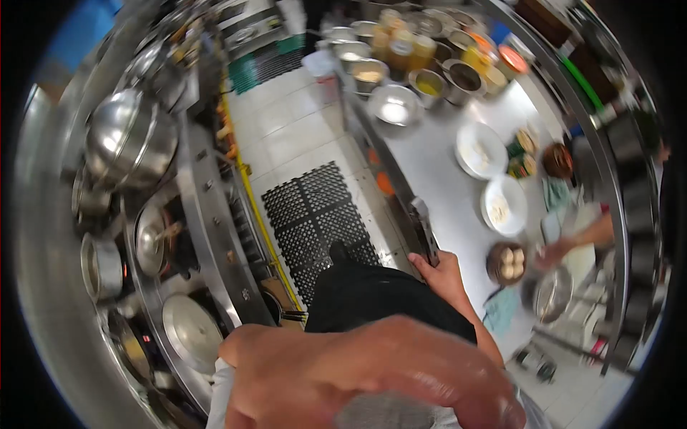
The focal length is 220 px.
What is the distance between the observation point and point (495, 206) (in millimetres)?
593

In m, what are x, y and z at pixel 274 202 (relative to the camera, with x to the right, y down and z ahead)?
(-0.472, -0.051, 1.493)

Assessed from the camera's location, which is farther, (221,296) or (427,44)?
(221,296)

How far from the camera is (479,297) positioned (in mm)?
573

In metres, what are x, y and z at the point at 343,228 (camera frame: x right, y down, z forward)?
(0.010, 0.125, 1.443)

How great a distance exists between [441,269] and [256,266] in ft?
4.618

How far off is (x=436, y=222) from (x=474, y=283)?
9.64 inches

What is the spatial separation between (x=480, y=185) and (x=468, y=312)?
0.427 metres

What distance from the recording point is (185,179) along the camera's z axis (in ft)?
2.366

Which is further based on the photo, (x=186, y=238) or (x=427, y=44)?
(x=186, y=238)

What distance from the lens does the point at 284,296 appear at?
4.033 ft

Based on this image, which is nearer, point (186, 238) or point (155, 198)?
point (186, 238)

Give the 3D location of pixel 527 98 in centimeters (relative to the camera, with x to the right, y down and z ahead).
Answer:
(86.1, -51.9, 64.4)

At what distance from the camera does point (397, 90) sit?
0.608m

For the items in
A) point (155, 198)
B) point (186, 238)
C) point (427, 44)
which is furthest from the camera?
point (155, 198)

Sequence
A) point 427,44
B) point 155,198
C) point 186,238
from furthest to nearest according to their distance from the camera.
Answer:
1. point 155,198
2. point 186,238
3. point 427,44

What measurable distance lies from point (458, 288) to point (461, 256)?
30.2cm

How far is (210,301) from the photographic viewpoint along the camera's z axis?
25.65 inches

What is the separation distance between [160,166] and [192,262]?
419mm

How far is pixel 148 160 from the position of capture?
600 millimetres

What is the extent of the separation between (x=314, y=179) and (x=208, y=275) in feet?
3.268

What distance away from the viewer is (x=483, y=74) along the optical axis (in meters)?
0.557

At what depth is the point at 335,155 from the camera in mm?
1524
